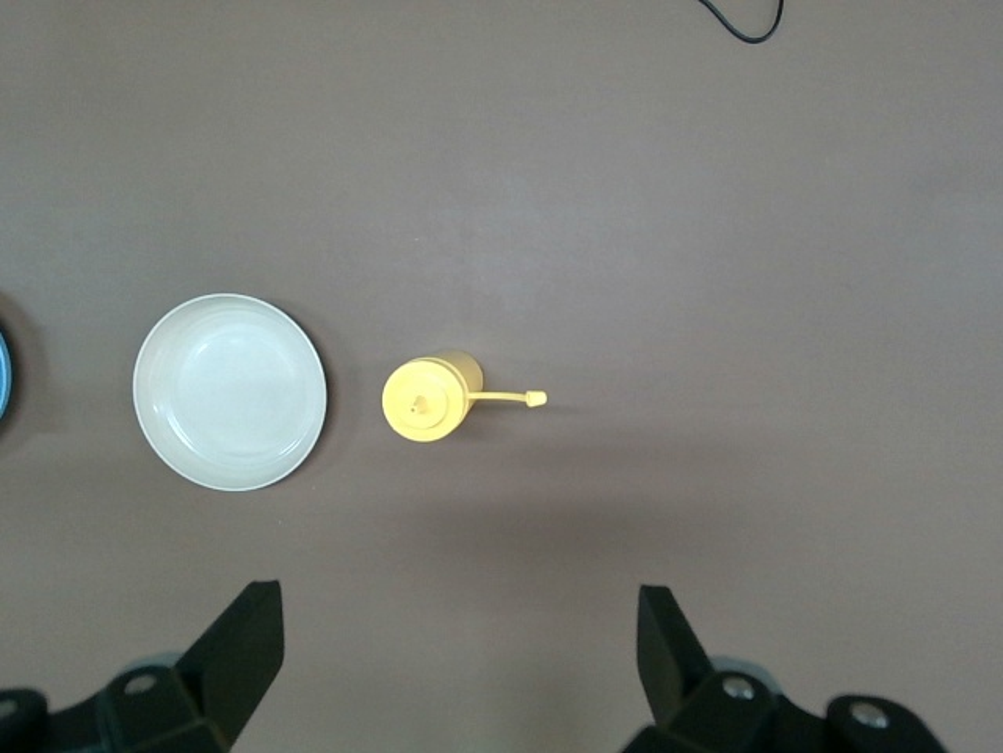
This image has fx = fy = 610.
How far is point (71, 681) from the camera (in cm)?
66.7
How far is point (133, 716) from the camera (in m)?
0.098
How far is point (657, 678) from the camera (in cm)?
12.9
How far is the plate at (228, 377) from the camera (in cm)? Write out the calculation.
Actual size ≈ 20.0 cm
Opposite edges: (230, 294), (230, 490)
Size in the image = 490 - 294 = 196 px
Depth = focal length * actual size / size in the image = 610 * 20.0 / 196 = 62.2 cm
